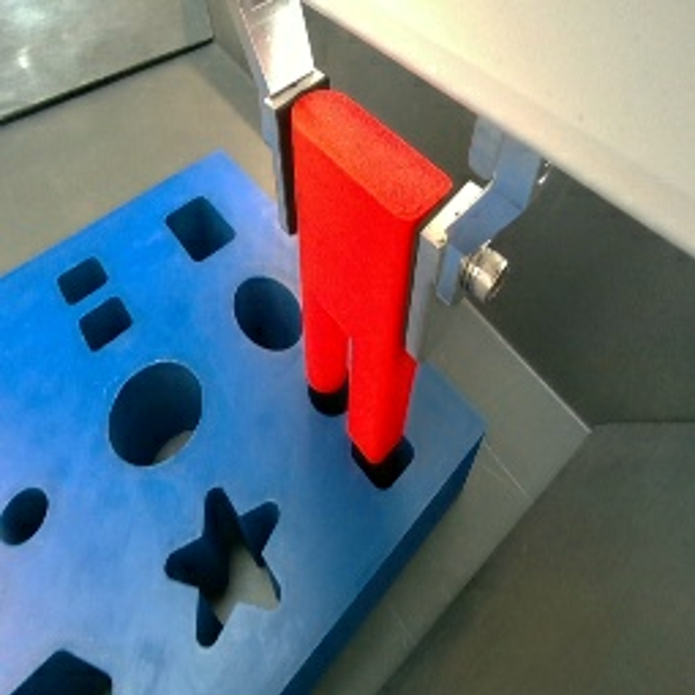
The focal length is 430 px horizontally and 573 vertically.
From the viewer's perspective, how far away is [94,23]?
431 mm

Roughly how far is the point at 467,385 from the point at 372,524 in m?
0.118

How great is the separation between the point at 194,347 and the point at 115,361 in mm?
39

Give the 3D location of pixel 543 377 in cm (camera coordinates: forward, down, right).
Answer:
(26.5, 1.4, 12.2)

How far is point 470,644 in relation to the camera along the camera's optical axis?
0.174m

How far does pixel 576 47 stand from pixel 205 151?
0.371m

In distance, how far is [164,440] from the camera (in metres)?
0.238

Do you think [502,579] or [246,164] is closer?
[502,579]

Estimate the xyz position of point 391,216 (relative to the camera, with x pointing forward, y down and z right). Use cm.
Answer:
(10.4, -2.4, 1.1)

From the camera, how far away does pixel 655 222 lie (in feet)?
0.214

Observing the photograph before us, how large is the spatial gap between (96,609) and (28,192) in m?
0.317

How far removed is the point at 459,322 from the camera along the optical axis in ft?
0.942

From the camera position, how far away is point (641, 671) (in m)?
0.133

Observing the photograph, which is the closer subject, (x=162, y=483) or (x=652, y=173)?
(x=652, y=173)

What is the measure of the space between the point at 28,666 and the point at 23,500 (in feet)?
0.179

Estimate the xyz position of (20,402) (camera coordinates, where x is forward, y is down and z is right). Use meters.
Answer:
(0.196, 0.019, -0.154)

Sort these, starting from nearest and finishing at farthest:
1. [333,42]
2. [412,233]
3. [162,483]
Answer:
1. [412,233]
2. [162,483]
3. [333,42]

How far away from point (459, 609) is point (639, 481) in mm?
93

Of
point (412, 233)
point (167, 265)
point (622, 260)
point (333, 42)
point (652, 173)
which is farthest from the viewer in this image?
point (333, 42)

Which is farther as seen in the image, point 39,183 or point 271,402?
point 39,183

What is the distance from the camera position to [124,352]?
0.211m

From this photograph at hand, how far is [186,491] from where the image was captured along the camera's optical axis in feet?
0.578

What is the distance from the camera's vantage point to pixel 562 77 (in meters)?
0.067
